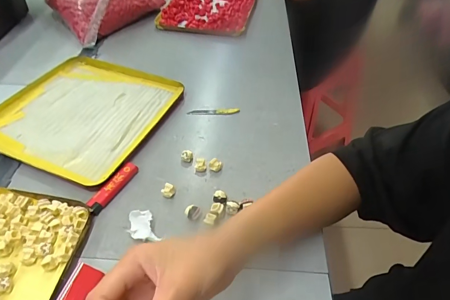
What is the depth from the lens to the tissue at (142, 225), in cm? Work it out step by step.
Opposite edges: (130, 212), (161, 239)
True size across the line of sight ≈ 4.7 cm
Apparent size = sqrt((161 - 130)^2 + (239 - 212)^2) = 41 px
Focal length ≈ 330 px
Depth = focal length * true size / apparent size = 330 * 4.7 / 41 = 37.8 cm
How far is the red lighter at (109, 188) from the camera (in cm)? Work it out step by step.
Opposite edges: (135, 165), (90, 211)
True size across the line of sight ≈ 8.0 cm
Apparent size = sqrt((135 - 90)^2 + (211 - 165)^2) = 64 px
Depth = focal length * true size / apparent size = 330 * 8.0 / 64 = 41.2 cm
